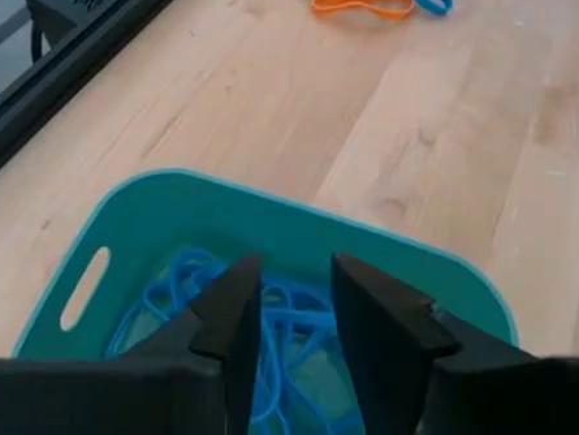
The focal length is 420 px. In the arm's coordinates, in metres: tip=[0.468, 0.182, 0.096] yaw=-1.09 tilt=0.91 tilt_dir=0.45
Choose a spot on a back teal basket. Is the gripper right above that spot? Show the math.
Back teal basket: at (173, 209)
Going straight down, the gripper lands at: (274, 347)
Gap right in the picture ≈ -0.044 m
Gap up in the picture ≈ 0.050 m
Picture right, in the arm's axes = (cos(yaw), sin(yaw)) = (cos(-1.09), sin(-1.09)) = (0.462, -0.887)
Picture up, in the arm's axes = (-sin(yaw), cos(yaw)) = (0.887, 0.462)
Move = gap right * picture right + gap up * picture up = -0.044 * (0.462, -0.887) + 0.050 * (0.887, 0.462) = (0.024, 0.062) m
Target = tip + move = (0.468, 0.182) + (0.024, 0.062) = (0.492, 0.244) m
Distance to move = sqrt(0.024^2 + 0.062^2) = 0.066 m
Lined up (within 0.02 m)? 0.066 >= 0.02, so no
